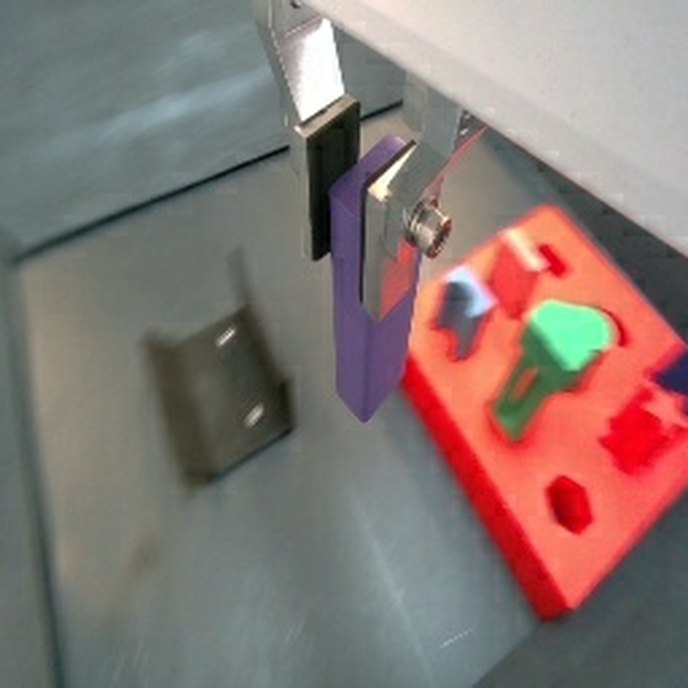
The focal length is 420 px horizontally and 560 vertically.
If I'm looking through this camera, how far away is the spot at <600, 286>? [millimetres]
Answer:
About 420 millimetres.
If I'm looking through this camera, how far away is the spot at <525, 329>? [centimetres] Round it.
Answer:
The spot at <525, 329> sits about 28 centimetres away.
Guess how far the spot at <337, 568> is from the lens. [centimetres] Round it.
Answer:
Close to 35 centimetres.
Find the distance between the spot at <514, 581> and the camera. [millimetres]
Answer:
About 349 millimetres from the camera.
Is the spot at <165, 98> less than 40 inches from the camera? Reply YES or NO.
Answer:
YES
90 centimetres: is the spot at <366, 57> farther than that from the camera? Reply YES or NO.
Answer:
NO
